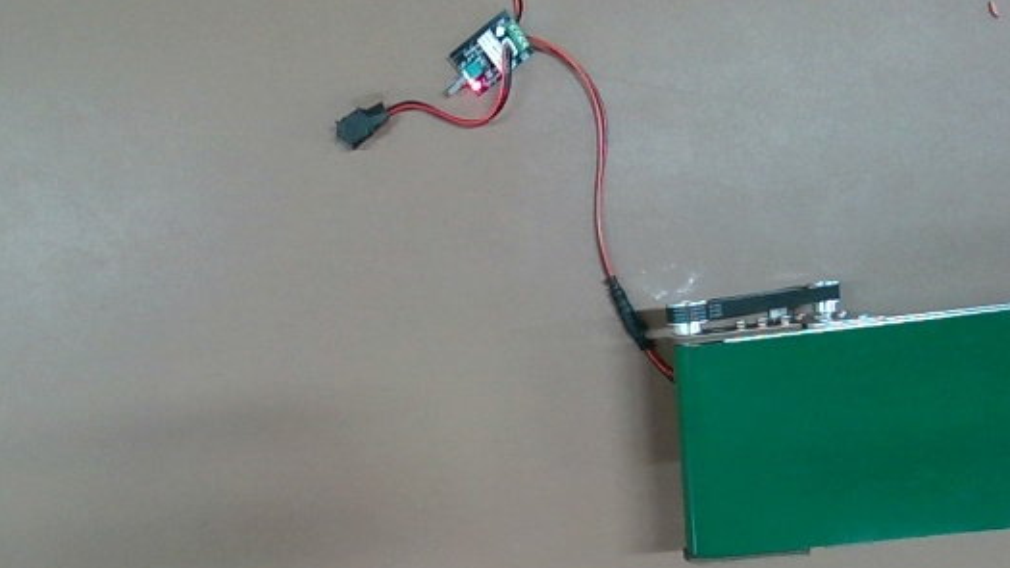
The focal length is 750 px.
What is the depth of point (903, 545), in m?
0.570
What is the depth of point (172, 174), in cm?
55.3
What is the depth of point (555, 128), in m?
0.531
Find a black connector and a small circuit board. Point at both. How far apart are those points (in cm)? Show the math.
Black connector: pixel (360, 122), depth ≈ 52.7 cm
Small circuit board: pixel (476, 58), depth ≈ 51.8 cm
Gap in the image plane ≈ 9.1 cm
Depth gap = 52.7 - 51.8 = 0.9 cm
Distance = √(gap in the image plane² + depth gap²) = √(9.1² + 0.9²) = 9.1 cm
